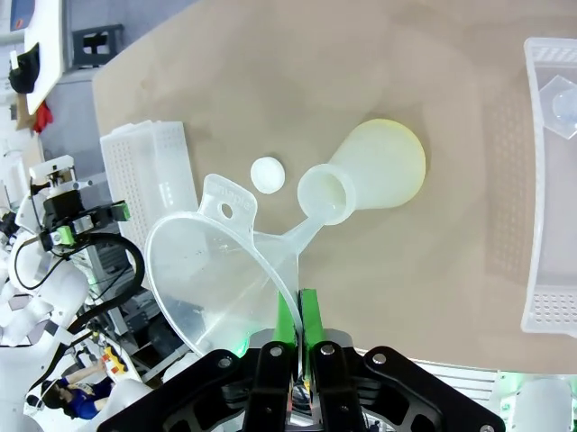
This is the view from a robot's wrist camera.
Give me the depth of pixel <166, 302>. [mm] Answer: 179 millimeters
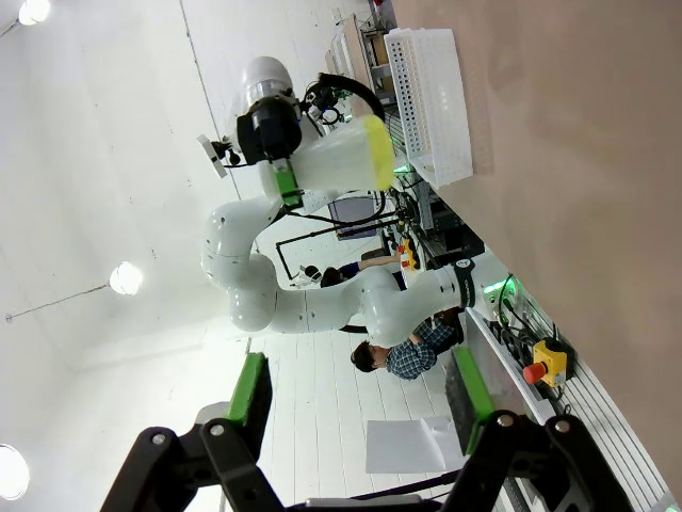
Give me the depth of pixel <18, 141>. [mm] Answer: 3124 millimeters
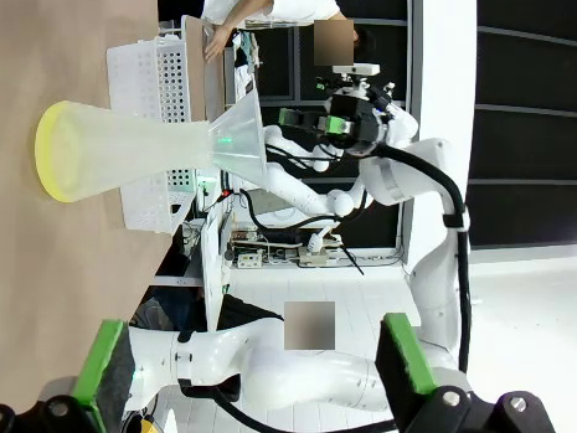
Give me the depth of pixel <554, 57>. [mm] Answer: 4224 millimeters
